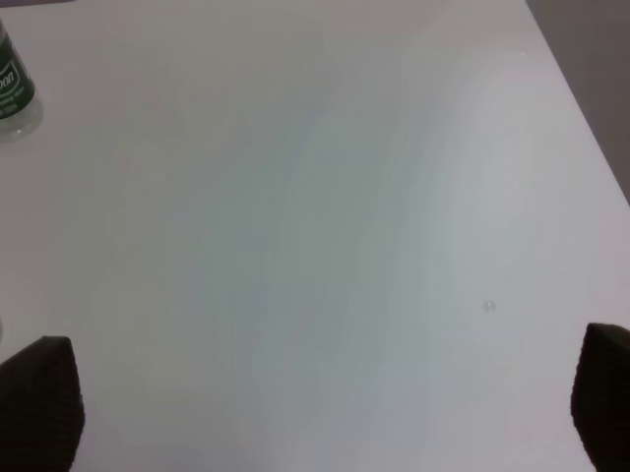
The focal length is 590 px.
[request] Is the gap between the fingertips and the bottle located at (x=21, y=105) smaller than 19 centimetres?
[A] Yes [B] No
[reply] [B]
